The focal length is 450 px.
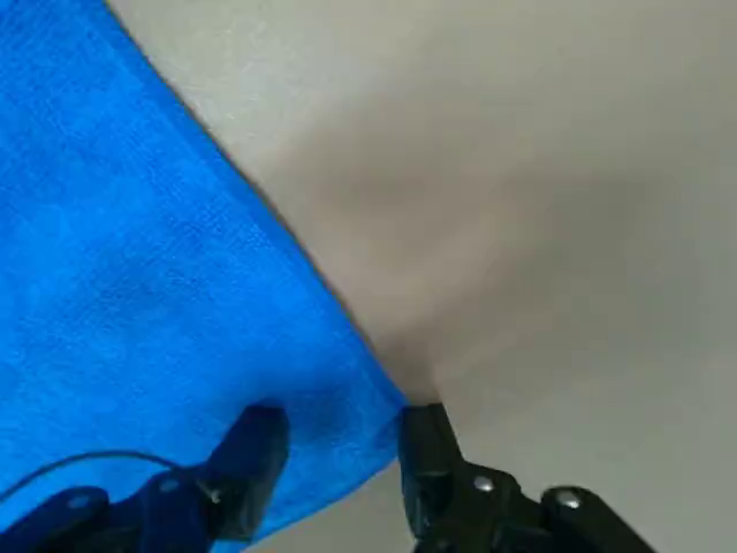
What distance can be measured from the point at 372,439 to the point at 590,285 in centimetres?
9.2

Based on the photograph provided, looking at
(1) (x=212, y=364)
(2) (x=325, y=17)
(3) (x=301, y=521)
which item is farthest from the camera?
(3) (x=301, y=521)

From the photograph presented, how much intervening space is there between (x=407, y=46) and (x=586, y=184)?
2.70 inches

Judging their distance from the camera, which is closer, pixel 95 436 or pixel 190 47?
pixel 190 47

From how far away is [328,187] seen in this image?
0.451ft

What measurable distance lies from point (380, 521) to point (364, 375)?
0.224ft

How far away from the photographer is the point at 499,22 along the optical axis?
0.124 metres

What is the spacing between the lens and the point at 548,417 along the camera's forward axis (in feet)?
0.537

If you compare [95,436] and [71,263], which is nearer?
[71,263]

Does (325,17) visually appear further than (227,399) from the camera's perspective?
No

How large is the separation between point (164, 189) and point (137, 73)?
0.107 feet

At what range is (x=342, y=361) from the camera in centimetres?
15.3

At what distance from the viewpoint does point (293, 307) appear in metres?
0.146

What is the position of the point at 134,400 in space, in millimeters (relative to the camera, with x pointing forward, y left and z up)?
(156, 84, -42)

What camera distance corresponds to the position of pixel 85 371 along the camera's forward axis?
15.3 centimetres

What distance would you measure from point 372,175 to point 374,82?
0.087ft

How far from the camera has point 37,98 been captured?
4.95 inches

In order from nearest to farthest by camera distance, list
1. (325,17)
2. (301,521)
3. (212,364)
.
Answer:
(325,17) → (212,364) → (301,521)

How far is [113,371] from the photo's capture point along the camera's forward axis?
0.153 metres

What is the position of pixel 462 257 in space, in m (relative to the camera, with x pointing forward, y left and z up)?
(0.145, -0.029, 0.008)

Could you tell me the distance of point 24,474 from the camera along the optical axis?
166 millimetres

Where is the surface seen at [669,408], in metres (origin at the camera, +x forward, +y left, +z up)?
(0.163, -0.110, -0.047)

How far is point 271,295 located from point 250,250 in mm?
16
